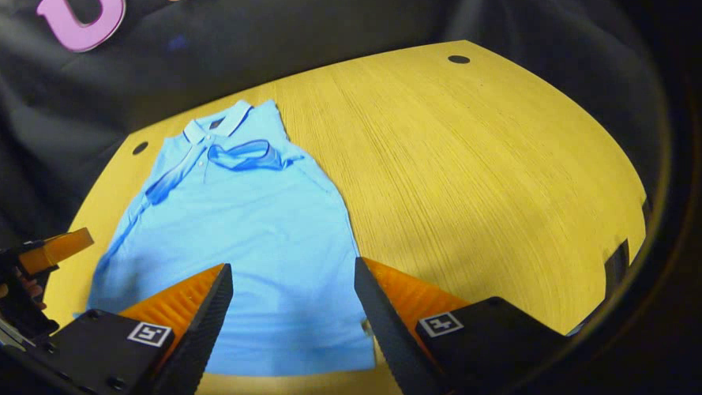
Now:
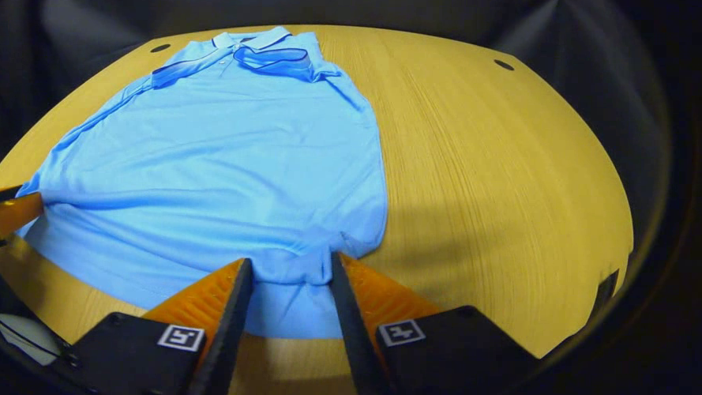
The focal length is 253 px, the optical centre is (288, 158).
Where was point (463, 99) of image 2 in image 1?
[426, 134]
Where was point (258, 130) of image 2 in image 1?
[252, 237]
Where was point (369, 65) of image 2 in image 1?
[330, 126]
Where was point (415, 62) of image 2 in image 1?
[372, 103]
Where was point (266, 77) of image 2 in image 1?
[242, 173]
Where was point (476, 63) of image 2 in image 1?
[430, 72]
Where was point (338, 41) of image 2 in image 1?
[296, 99]
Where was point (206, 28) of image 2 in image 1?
[174, 111]
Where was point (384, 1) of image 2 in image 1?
[324, 36]
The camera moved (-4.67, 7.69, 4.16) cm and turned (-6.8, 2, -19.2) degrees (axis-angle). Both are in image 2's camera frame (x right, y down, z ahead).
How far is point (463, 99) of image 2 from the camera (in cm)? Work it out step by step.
Same point in image 1: (426, 134)
Lens distortion: too large to triangulate
Depth ≈ 26.4 cm
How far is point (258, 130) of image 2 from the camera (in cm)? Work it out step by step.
Same point in image 1: (252, 237)
Lens distortion: too large to triangulate
Depth ≈ 23.5 cm
